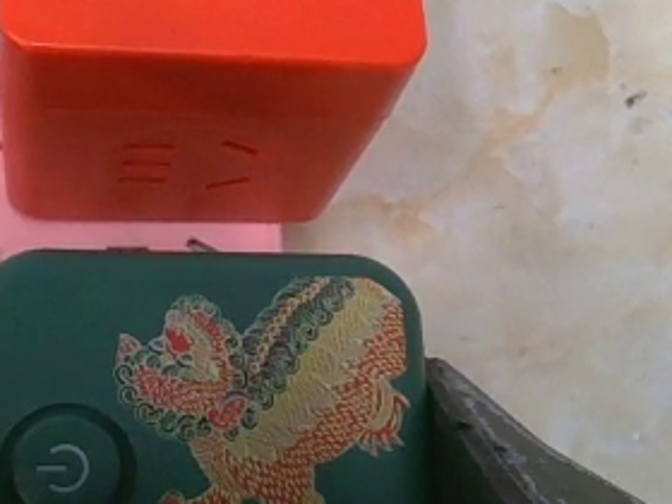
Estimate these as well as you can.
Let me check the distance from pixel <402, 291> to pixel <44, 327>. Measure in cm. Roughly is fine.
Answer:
~4 cm
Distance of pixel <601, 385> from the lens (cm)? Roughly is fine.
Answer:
~20 cm
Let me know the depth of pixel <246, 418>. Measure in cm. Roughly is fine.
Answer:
~12 cm
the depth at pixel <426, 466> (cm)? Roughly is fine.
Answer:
~12 cm
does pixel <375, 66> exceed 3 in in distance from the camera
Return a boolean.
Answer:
true
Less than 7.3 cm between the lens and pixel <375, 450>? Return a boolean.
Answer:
false
